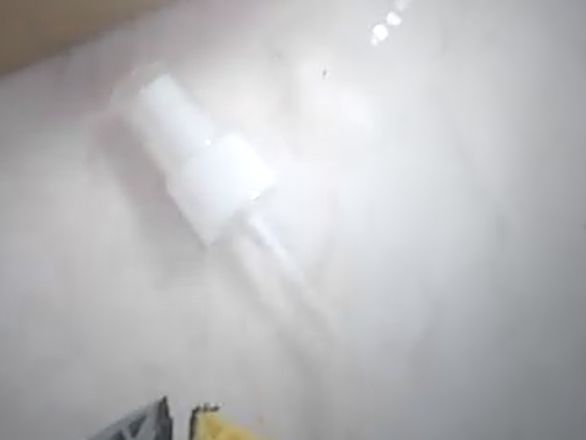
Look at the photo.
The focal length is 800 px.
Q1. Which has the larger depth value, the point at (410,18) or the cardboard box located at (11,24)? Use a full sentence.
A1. As for the point at (410,18) and the cardboard box located at (11,24), the farther away is the point at (410,18).

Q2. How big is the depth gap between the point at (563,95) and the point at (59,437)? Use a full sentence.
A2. The depth of the point at (563,95) minus the depth of the point at (59,437) comes out to 43 millimetres.

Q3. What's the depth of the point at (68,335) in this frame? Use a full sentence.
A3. The distance between the lens and the point at (68,335) is 189 millimetres.

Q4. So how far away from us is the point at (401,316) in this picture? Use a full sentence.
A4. From the viewpoint of this photo, the point at (401,316) is 208 millimetres away.

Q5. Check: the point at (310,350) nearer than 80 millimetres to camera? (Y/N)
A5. N

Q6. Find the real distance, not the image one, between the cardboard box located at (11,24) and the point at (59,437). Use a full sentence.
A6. The distance separating the cardboard box located at (11,24) and the point at (59,437) is roughly 95 millimetres.

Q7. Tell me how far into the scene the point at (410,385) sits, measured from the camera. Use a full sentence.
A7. The camera depth at the point at (410,385) is 206 millimetres.

